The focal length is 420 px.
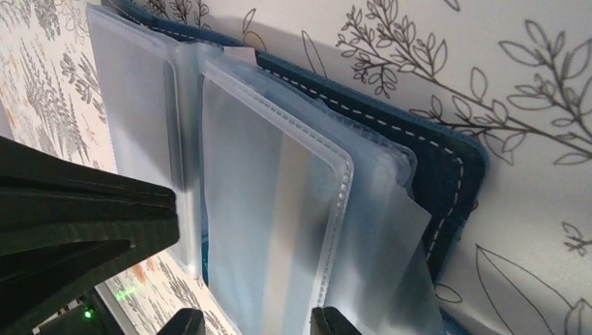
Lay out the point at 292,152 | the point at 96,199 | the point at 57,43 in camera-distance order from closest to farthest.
the point at 292,152 < the point at 96,199 < the point at 57,43

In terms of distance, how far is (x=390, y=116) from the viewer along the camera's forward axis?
84mm

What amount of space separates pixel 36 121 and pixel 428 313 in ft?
1.330

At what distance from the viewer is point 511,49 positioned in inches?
2.61

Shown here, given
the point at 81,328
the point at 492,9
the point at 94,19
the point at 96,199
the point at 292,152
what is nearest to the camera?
the point at 492,9

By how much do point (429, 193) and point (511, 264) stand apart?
1.9cm

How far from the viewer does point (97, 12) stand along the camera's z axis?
0.455 feet

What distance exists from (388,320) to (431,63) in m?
0.060

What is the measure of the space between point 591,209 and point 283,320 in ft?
0.256

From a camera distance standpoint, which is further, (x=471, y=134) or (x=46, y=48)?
(x=46, y=48)

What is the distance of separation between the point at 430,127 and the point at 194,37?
2.99 inches

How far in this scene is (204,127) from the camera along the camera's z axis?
0.119 metres

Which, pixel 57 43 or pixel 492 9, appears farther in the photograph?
pixel 57 43

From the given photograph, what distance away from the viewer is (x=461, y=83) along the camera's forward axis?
0.073 m

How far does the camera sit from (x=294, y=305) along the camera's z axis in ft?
0.357

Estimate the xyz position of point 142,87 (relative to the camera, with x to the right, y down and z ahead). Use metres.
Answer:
(-0.050, -0.026, 0.131)

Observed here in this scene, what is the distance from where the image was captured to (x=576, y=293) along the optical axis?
0.236ft

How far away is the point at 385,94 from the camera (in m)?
0.085

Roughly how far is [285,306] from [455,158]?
0.202 feet

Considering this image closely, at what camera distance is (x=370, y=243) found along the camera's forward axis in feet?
0.281

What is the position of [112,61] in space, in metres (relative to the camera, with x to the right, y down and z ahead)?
(-0.065, -0.037, 0.141)

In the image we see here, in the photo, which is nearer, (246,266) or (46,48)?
(246,266)

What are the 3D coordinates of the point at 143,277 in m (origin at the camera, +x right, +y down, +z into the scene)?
(-0.108, 0.078, 0.282)
